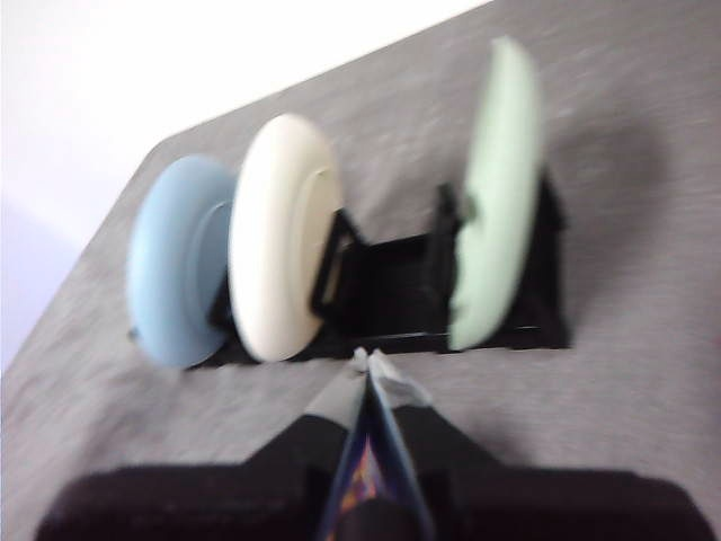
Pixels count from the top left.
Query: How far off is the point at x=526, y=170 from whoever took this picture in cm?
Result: 24.7 cm
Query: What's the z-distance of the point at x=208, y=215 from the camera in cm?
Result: 44.2 cm
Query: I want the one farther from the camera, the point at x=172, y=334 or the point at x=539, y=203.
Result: the point at x=172, y=334
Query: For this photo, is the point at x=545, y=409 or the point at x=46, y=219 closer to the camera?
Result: the point at x=545, y=409
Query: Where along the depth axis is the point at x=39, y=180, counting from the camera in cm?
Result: 123.8 cm
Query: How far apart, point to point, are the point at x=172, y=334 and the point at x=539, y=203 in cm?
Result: 30.6 cm
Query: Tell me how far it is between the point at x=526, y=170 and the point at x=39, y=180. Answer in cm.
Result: 133.3 cm
